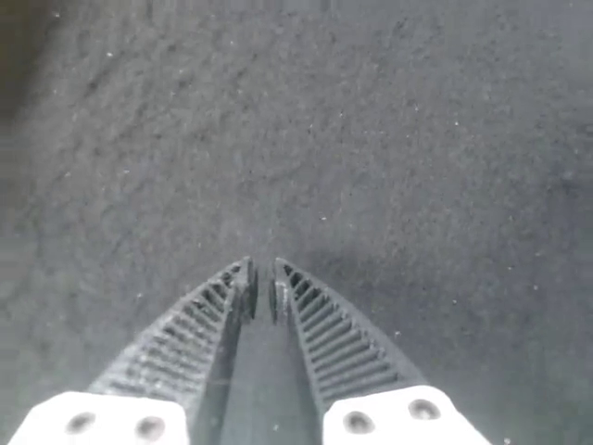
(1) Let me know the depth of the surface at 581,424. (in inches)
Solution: 6.1
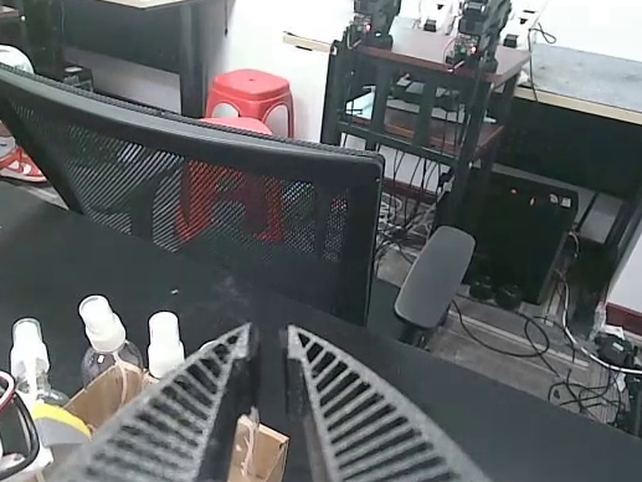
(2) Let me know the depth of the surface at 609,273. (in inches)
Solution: 61.8
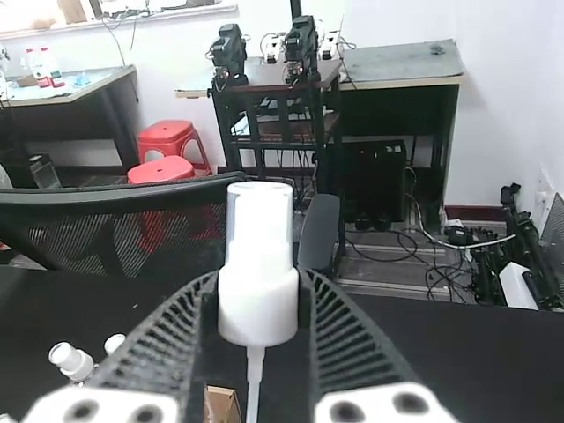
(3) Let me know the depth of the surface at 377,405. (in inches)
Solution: 3.0
